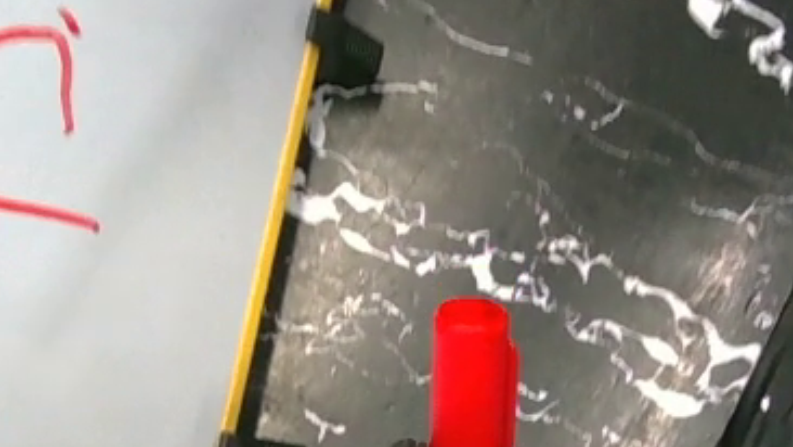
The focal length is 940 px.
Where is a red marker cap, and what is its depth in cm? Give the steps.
Position in the image: (473, 415)
Edge pixels: (432, 431), (514, 434)
Apparent span = sqrt((514 - 432)^2 + (434 - 431)^2) = 82 px
Physical span: about 1.2 cm
Depth = focal length * physical span / apparent span = 940 * 1.2 / 82 = 13.8 cm
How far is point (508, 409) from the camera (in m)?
0.139
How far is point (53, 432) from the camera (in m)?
0.258
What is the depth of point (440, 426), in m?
0.137
